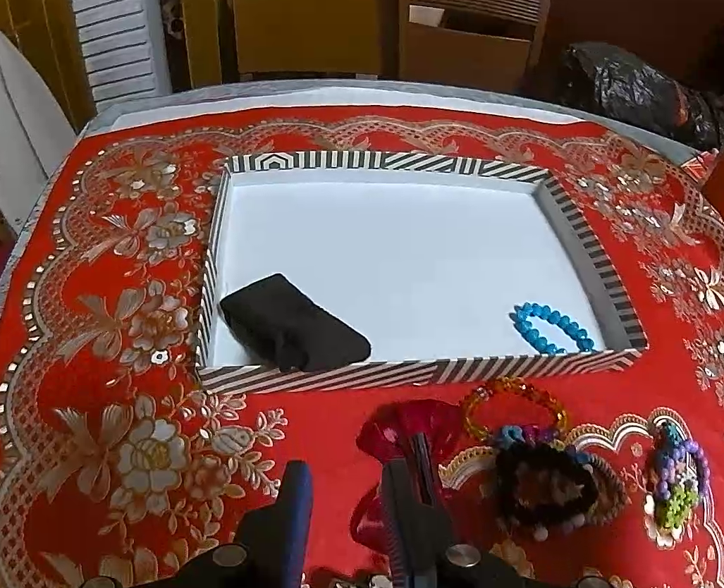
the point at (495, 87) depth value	96.3 centimeters
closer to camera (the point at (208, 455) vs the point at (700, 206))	the point at (208, 455)
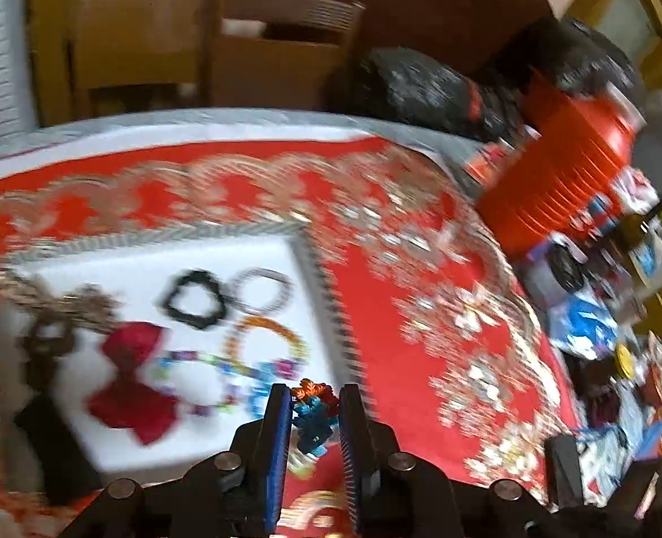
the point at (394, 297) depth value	41.2 centimeters
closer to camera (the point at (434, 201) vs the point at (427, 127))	the point at (434, 201)
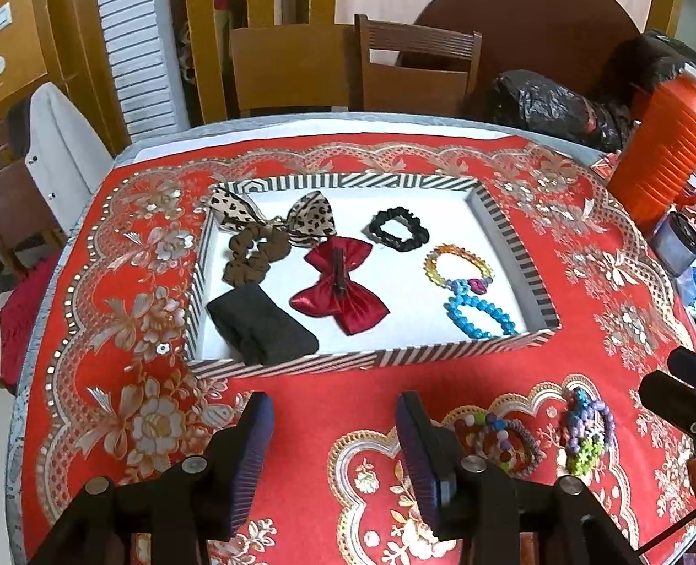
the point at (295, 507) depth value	20.0 centimeters
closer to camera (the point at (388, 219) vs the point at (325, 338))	the point at (325, 338)
